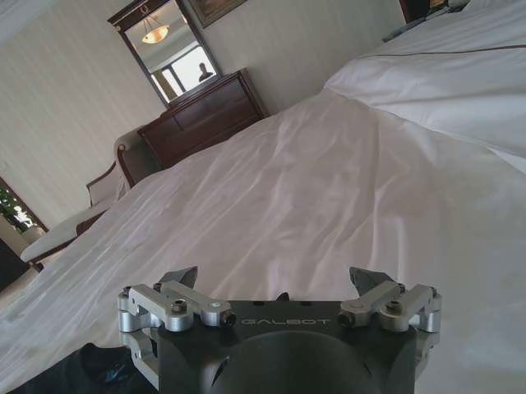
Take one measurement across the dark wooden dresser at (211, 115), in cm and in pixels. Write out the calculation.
True span ≈ 115.1 cm
Endpoints: (152, 150), (254, 91)
Span in the image = sqrt((254 - 152)^2 + (150 - 91)^2) = 118 px
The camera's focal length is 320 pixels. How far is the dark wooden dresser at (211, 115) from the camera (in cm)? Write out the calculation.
Depth = focal length * true span / span in the image = 320 * 115.1 / 118 = 312.1 cm
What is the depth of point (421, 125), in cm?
57.6
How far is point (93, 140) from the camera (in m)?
3.66
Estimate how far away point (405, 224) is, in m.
0.35
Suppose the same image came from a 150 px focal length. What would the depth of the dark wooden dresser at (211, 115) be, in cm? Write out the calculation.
Depth = focal length * true span / span in the image = 150 * 115.1 / 118 = 146.3 cm
